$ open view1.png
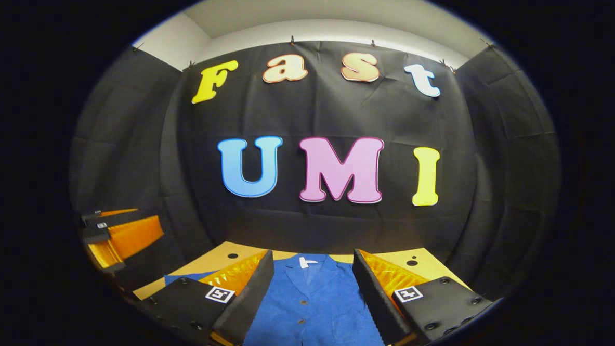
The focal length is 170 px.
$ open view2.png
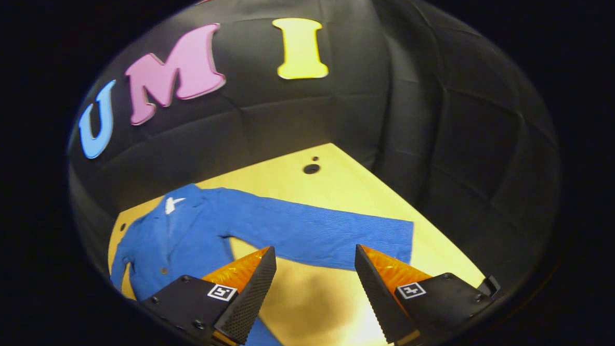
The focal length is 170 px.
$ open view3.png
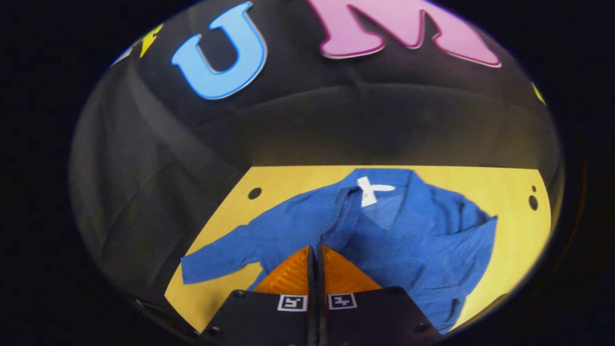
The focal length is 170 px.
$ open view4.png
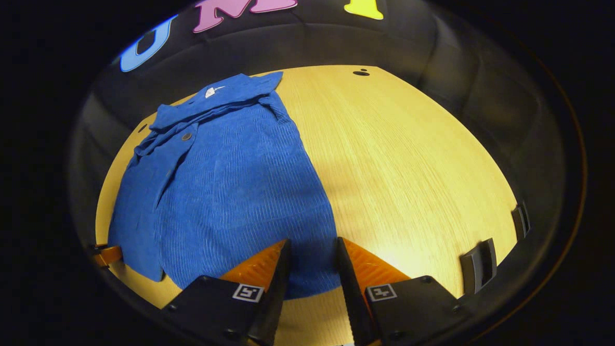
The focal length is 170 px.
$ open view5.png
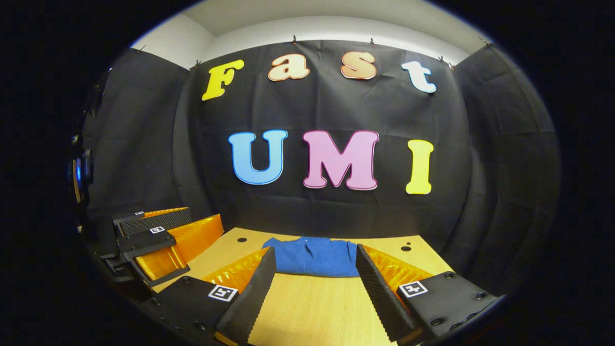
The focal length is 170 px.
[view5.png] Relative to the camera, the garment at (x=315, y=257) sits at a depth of 24.5 inches.
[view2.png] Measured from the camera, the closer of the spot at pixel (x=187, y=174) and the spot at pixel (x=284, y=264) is the spot at pixel (x=284, y=264).
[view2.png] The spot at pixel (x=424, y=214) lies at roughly 26.3 inches from the camera.
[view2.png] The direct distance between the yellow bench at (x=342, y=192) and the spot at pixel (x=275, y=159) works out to 11.8 inches.
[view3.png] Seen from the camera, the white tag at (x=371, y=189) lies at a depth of 14.2 inches.
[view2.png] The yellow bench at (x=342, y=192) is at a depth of 15.6 inches.
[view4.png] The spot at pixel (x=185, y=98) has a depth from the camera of 18.8 inches.
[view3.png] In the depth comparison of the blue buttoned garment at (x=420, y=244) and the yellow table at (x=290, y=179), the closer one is the blue buttoned garment.
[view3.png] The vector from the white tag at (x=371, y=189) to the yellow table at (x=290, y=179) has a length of 9.7 inches.
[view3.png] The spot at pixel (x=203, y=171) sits 26.3 inches from the camera.
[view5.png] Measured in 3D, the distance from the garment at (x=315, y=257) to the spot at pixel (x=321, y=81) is 37.4 inches.
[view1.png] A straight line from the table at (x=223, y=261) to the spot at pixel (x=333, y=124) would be 33.6 inches long.
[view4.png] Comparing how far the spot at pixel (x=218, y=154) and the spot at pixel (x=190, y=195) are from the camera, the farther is the spot at pixel (x=218, y=154).
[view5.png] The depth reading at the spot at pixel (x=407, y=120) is 27.3 inches.
